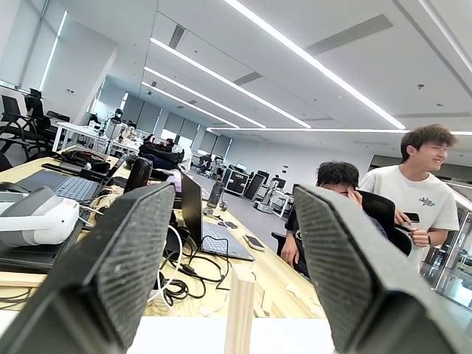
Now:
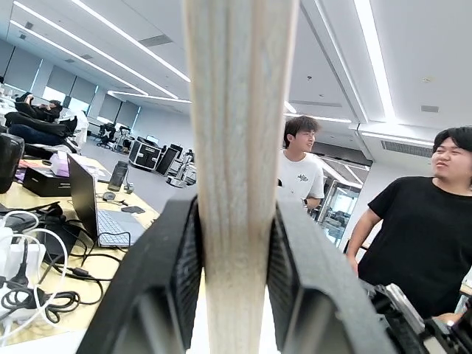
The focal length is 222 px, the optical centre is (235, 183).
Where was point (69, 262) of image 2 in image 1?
[181, 258]
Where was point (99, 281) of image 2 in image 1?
[202, 279]
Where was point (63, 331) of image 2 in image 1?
[176, 315]
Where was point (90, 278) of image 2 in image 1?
[195, 275]
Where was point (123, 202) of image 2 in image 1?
[219, 217]
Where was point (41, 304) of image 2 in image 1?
[161, 286]
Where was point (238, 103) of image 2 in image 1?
moved
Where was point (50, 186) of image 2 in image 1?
hidden
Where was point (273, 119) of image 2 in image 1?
moved
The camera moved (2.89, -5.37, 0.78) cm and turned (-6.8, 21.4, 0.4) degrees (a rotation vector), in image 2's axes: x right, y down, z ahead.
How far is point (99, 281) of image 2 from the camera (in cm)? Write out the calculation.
Match in image 1: (202, 279)
Lens distortion: small
Corrected for the turn = (202, 279) rotated by (6.8, -21.4, -0.4) degrees = (112, 260)
Parallax in y = 260 - 281 = -21 px
Pixels from centre = 260 - 183 = 77 px
Depth = (focal length * move down - pixels from centre * move ahead) / parallax = (222 * (-5.37) - 77 * 0.78) / (-21) = (-1192.14 - 60.06) / (-21) = -1252.2 / (-21) = 59.6 cm
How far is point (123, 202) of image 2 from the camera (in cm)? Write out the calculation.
Match in image 1: (219, 217)
Lens distortion: small
Corrected for the turn = (219, 217) rotated by (6.8, -21.4, -0.4) degrees = (130, 193)
Parallax in y = 193 - 202 = -9 px, too small to triangulate
Depth ≈ 129.9 cm
